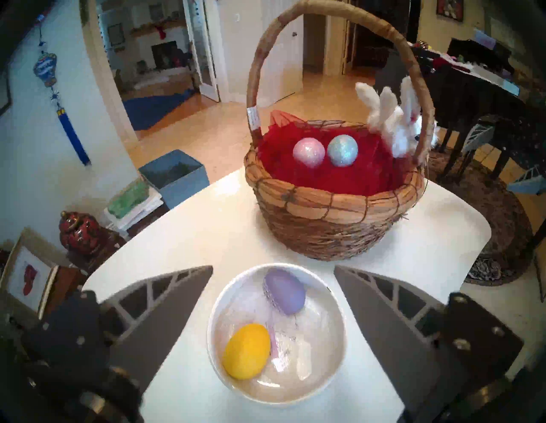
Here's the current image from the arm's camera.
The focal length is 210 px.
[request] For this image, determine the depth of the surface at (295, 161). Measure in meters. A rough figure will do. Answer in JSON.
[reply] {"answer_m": 0.26}
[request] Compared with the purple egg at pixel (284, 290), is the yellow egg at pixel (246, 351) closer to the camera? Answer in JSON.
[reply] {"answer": true}
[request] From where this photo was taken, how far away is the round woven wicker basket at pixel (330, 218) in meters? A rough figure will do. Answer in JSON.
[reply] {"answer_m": 0.21}
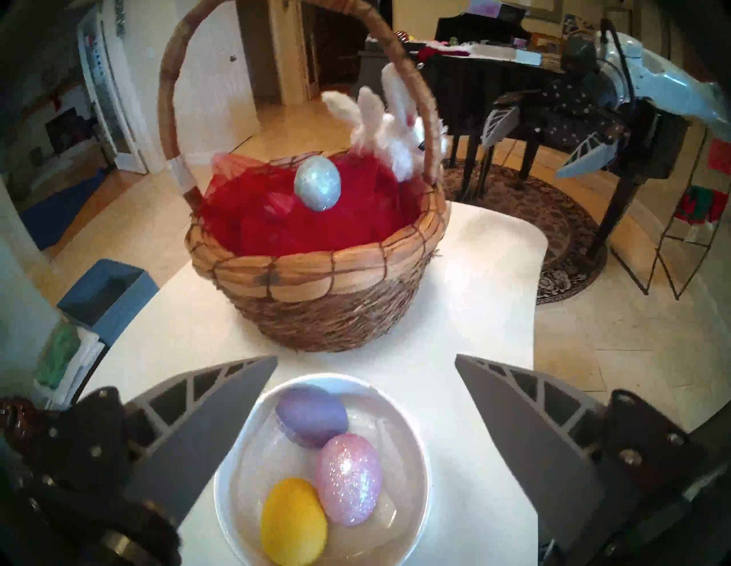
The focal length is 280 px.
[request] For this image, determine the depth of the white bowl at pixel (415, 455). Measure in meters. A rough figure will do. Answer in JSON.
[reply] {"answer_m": 0.17}
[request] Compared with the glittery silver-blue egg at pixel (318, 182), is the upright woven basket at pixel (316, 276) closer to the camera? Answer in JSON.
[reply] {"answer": true}
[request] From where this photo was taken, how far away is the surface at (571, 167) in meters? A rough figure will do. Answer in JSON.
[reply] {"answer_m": 0.23}
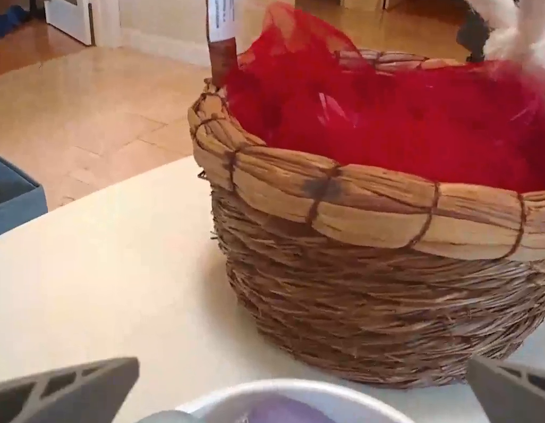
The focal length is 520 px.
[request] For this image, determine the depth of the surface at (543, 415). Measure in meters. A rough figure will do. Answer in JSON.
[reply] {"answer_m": 0.08}
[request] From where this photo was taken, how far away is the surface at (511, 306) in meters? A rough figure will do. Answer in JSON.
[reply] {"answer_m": 0.23}
